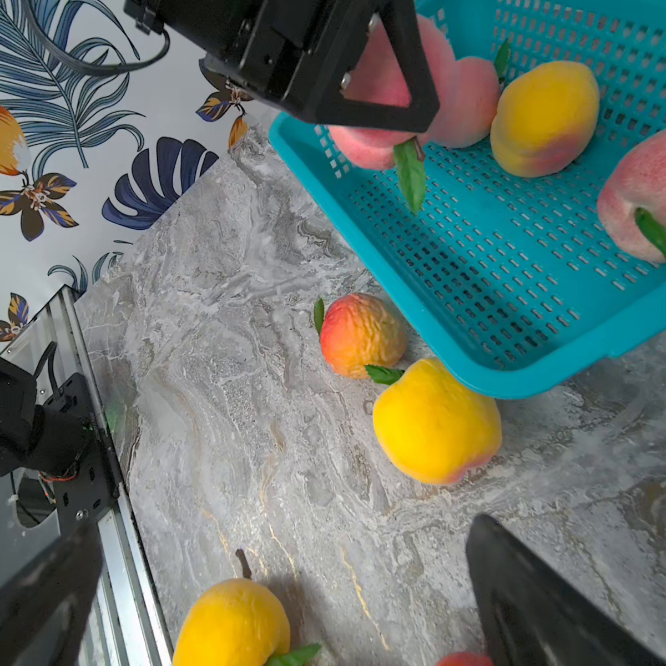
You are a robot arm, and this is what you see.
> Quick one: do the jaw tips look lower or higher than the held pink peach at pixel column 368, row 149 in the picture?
Lower.
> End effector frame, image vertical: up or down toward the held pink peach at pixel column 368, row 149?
Up.
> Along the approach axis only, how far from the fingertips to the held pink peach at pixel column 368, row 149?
178 mm.
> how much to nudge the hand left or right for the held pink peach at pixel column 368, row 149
Right: 46 mm.
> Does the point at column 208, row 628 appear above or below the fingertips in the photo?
Below.
